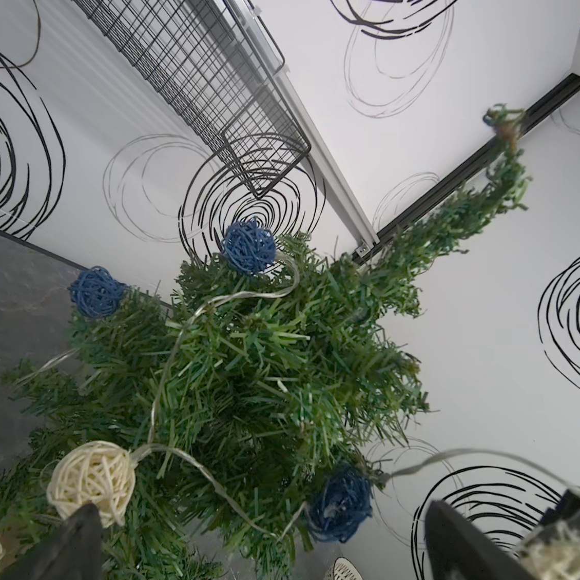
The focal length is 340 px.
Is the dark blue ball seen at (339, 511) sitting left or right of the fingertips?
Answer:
right
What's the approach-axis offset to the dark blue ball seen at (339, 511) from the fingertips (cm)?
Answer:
5.3
